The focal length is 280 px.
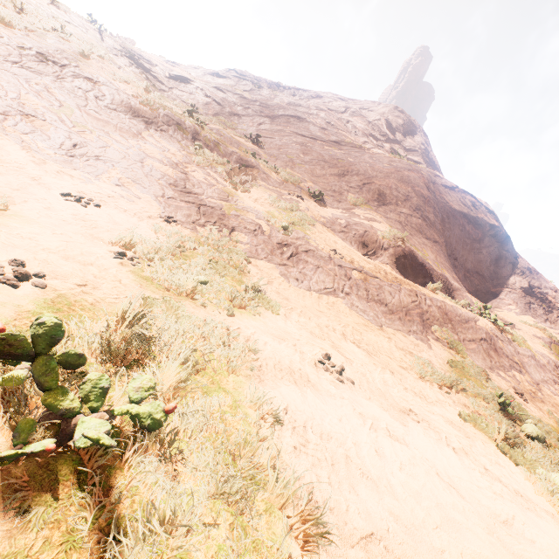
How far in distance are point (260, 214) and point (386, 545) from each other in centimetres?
786

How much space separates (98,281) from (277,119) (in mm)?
23025

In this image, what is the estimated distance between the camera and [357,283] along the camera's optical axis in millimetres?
7957

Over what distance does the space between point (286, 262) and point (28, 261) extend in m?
5.39

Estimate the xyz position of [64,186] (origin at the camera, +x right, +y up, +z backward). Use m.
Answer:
(-4.47, 1.93, -5.80)

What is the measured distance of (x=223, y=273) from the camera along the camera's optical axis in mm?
5414

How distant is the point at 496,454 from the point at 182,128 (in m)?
12.8

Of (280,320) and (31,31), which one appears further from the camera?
(31,31)

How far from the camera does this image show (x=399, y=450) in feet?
9.59

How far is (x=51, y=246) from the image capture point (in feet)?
11.6

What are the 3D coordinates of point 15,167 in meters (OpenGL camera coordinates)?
(-5.17, 2.20, -5.47)

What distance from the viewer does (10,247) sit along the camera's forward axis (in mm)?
3113

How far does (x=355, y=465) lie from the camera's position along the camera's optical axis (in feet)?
7.80

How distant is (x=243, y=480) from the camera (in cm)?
170

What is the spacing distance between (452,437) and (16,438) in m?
4.61

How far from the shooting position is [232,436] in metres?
2.02

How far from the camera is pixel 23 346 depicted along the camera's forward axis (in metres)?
1.42

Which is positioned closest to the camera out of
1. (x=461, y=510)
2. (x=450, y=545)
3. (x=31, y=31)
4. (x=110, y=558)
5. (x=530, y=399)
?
(x=110, y=558)

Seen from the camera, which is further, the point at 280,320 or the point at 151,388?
the point at 280,320

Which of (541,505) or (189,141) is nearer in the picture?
(541,505)

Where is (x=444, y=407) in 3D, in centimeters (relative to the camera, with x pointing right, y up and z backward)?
(287, -223, -487)

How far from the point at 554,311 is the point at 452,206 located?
946 centimetres

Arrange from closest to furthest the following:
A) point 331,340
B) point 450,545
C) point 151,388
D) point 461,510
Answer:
point 151,388 → point 450,545 → point 461,510 → point 331,340
